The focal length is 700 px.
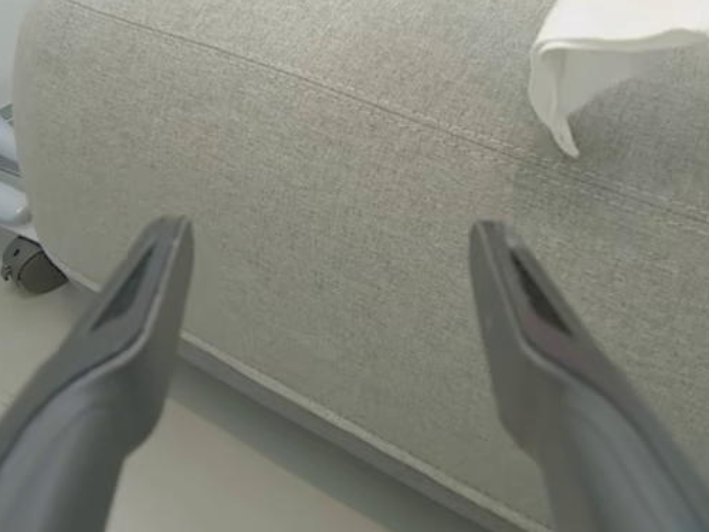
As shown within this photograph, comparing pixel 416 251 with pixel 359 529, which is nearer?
pixel 416 251

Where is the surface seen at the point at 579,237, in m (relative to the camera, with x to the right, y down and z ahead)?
(0.101, -0.013, 0.320)

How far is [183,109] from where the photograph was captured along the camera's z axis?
384 mm

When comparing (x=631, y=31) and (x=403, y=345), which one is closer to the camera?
(x=631, y=31)

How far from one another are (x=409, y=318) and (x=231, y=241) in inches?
4.49

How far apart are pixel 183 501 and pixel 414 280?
28.9 centimetres

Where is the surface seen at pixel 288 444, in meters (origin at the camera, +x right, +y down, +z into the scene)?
(-0.054, 0.143, 0.571)

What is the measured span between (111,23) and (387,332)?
0.247 metres

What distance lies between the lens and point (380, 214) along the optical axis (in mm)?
350

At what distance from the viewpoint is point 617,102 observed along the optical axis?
0.332 m

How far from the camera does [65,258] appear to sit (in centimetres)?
51.7

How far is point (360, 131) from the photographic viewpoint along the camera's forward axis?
0.348 meters

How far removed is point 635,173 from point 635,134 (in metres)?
0.021

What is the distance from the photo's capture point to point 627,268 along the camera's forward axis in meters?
0.316

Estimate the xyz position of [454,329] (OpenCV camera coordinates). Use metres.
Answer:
(0.050, 0.032, 0.359)

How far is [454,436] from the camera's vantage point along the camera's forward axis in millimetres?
406

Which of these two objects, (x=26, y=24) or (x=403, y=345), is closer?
(x=403, y=345)

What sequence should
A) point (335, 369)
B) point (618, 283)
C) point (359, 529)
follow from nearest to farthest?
1. point (618, 283)
2. point (335, 369)
3. point (359, 529)

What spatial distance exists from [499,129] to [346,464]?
329 millimetres

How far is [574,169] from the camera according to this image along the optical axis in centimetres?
32.1

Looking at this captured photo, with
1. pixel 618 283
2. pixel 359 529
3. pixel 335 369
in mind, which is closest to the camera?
pixel 618 283

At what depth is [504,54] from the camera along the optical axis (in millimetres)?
352

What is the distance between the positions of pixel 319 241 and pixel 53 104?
20.8 centimetres
